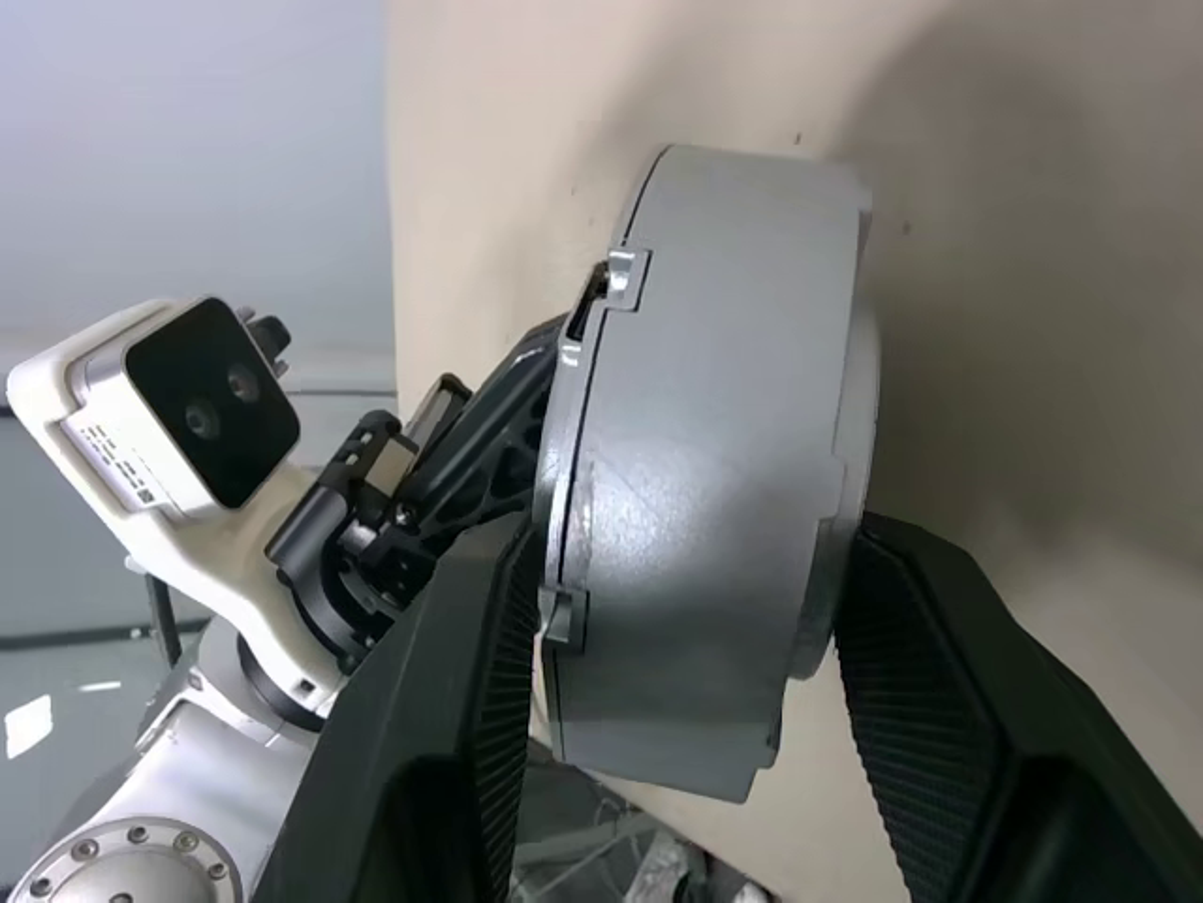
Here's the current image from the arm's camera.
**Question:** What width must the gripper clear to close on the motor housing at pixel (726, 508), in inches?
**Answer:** Maybe 1.4 in.

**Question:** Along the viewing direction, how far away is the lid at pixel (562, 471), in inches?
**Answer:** Close to 3.2 in.

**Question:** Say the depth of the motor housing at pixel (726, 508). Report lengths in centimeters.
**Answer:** 7.8 cm, roughly.

